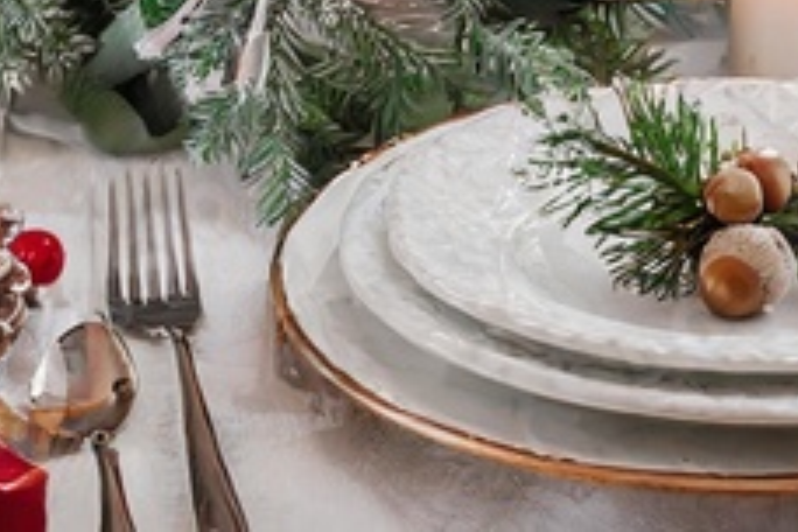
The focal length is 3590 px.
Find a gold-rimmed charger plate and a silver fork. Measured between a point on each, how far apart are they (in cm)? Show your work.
Gold-rimmed charger plate: pixel (747, 449), depth ≈ 110.1 cm
Silver fork: pixel (169, 313), depth ≈ 120.4 cm
Difference across the image ≈ 19.5 cm
Depth difference = 120.4 - 110.1 = 10.3 cm
Distance = √(difference across the image² + depth difference²) = √(19.5² + 10.3²) = 22.1 cm
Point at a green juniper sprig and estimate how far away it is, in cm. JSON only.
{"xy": [670, 194], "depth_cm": 119.3}
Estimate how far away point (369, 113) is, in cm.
135.7
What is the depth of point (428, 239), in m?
1.180
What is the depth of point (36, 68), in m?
1.406
